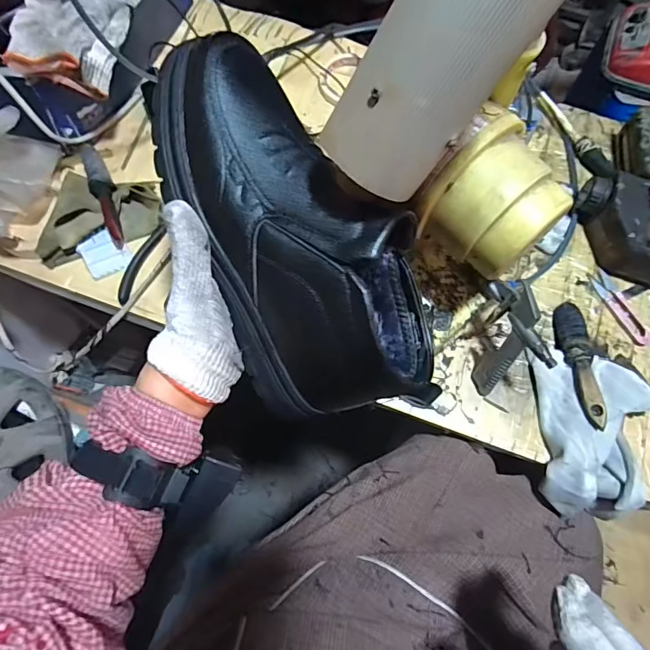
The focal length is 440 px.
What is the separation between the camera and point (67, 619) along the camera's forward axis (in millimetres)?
256

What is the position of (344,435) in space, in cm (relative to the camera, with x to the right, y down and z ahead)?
(4.2, 23.8, 94.4)

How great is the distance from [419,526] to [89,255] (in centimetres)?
47.0

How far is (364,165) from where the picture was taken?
230 millimetres

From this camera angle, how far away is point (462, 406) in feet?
1.542

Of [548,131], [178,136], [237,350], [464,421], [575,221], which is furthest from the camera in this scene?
[548,131]

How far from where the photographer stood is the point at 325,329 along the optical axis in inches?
11.28

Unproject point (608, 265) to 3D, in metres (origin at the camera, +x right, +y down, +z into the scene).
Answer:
(0.344, -0.071, 0.515)

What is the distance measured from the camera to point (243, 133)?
294 mm

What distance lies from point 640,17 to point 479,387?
2.774ft

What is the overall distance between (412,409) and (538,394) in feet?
0.457

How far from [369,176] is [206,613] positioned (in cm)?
40.2

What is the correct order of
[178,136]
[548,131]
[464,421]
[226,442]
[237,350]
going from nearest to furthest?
[178,136]
[237,350]
[464,421]
[548,131]
[226,442]

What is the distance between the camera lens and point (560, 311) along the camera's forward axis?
1.635 ft

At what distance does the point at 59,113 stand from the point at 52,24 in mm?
89

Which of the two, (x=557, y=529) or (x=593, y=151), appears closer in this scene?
(x=557, y=529)

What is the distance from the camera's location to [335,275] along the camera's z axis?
27.0 centimetres

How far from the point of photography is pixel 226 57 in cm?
30.2

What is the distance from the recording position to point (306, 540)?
435 mm

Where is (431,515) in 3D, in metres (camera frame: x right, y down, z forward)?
(0.108, 0.192, 0.439)

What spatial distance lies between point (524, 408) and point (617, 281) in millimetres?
211

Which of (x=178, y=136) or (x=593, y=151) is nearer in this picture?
(x=178, y=136)

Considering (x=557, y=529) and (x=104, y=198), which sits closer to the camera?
(x=557, y=529)
